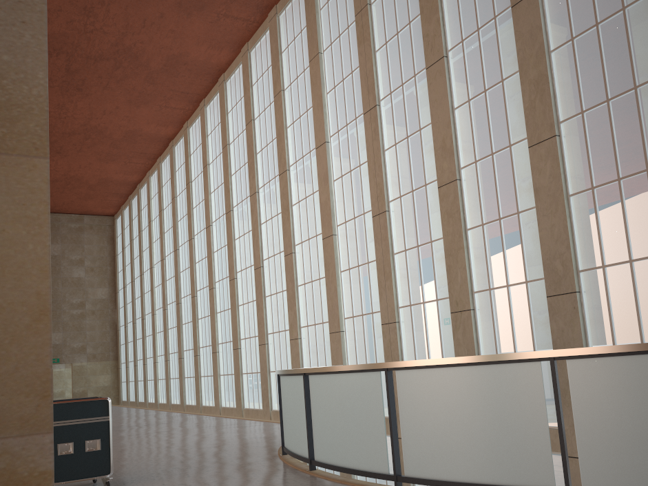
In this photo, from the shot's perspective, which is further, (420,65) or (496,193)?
(420,65)

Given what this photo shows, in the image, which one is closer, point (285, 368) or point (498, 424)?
point (498, 424)

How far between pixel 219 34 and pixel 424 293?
1773 cm

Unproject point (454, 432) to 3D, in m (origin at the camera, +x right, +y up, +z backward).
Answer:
(1.66, -2.41, -7.60)

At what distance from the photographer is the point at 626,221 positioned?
1215cm

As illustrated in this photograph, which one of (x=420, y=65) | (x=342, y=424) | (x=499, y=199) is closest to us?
(x=342, y=424)

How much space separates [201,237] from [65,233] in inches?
1033

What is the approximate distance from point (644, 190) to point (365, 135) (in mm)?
10173

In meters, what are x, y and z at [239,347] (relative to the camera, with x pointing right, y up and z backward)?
(-4.15, -5.18, -29.82)

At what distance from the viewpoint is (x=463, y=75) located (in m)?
16.6

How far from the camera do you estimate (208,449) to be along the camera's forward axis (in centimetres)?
1436

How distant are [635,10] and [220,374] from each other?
1023 inches

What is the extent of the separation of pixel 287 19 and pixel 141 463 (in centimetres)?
1962

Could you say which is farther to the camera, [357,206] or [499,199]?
[357,206]

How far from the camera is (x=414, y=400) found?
8.10m

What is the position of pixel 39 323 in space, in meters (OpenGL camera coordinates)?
(-2.09, -0.60, -4.47)

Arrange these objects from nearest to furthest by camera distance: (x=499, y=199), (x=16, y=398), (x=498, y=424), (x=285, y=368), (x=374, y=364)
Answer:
(x=16, y=398), (x=498, y=424), (x=374, y=364), (x=499, y=199), (x=285, y=368)

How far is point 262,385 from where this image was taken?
1070 inches

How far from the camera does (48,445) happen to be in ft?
14.2

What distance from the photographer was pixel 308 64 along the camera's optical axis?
24.5 metres

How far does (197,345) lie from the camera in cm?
3549

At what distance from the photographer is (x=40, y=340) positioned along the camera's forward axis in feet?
14.6

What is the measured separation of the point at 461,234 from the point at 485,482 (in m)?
9.61
